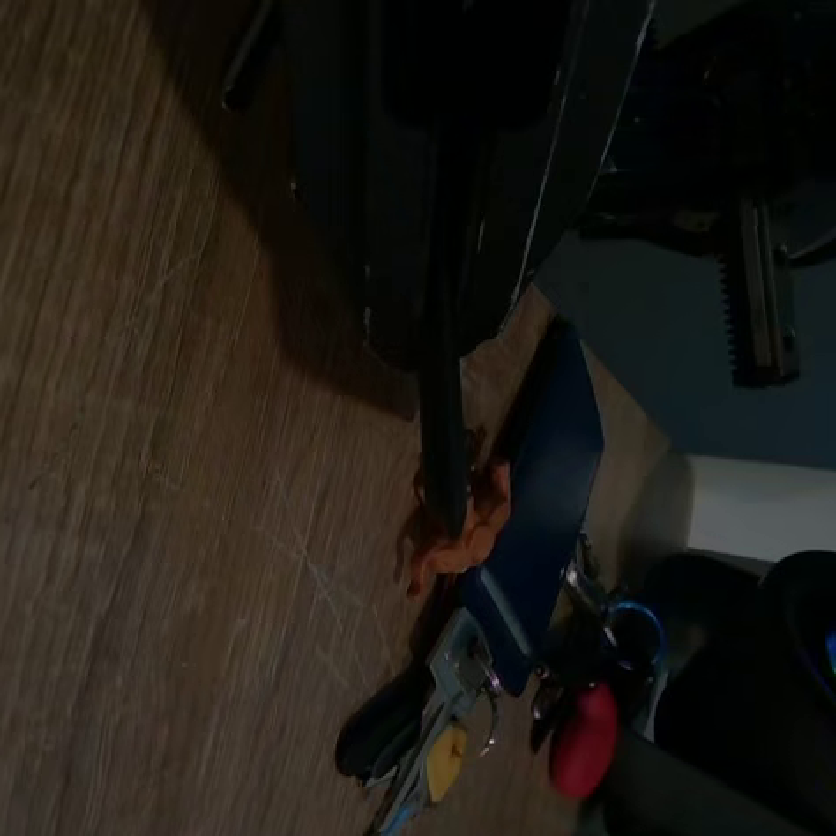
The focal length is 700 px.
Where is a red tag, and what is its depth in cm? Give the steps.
Pixel: (584, 738)
Endpoints: (559, 790), (613, 697)
Apparent size = sqrt((613 - 559)^2 + (790 - 697)^2) = 108 px
Real size ≈ 4.3 cm
Depth = focal length * real size / apparent size = 700 * 4.3 / 108 = 27.9 cm
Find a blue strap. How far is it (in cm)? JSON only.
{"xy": [549, 466], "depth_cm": 21.9}
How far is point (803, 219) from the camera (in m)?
0.155
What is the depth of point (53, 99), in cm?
8.4
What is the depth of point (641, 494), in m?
0.355
